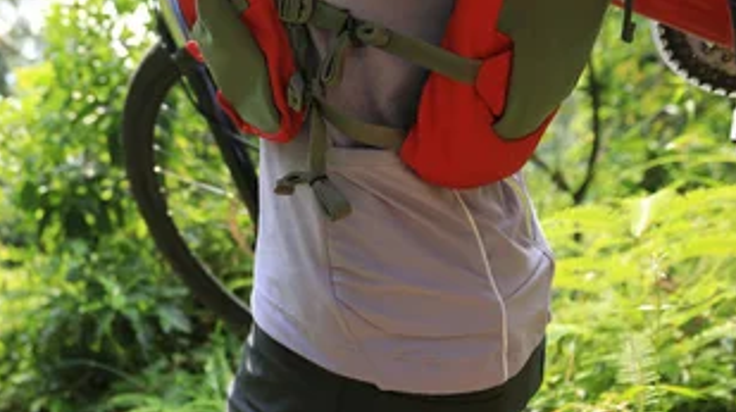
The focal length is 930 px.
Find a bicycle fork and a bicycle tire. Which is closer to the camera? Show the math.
Bicycle fork: pixel (175, 46), depth ≈ 140.5 cm
Bicycle tire: pixel (153, 191), depth ≈ 160.5 cm
Compare the depths: 140.5 < 160.5
Answer: bicycle fork
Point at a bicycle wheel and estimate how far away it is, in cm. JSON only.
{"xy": [191, 184], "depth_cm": 180.4}
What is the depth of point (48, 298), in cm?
186.5
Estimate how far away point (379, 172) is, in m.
0.775
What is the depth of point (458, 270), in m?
0.785
